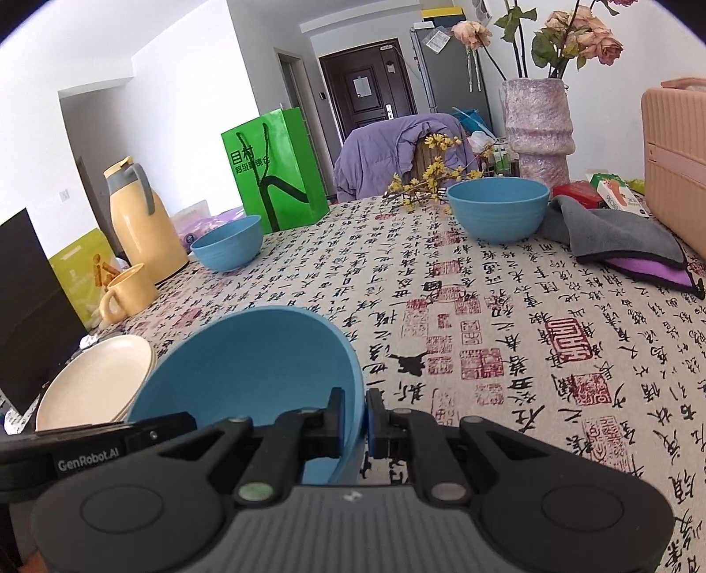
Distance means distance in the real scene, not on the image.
The straight-line distance between the point at (399, 76) and the point at (358, 175) is 386.0 centimeters.
The straight-line distance between the point at (321, 444) and the point at (372, 425) is 1.8 centimeters.
The straight-line distance between the point at (220, 109) and the point at (307, 187) is 266.1 centimeters.
Seen from the camera, of the point at (321, 444) and the point at (220, 109) the further one is the point at (220, 109).
Between the point at (358, 175) and the point at (372, 425), the object deeper in the scene is the point at (358, 175).
Of the point at (399, 76) and the point at (307, 187), the shallower in depth is the point at (307, 187).
As far as I can tell, the point at (414, 395) is 24.3 centimeters from the camera.
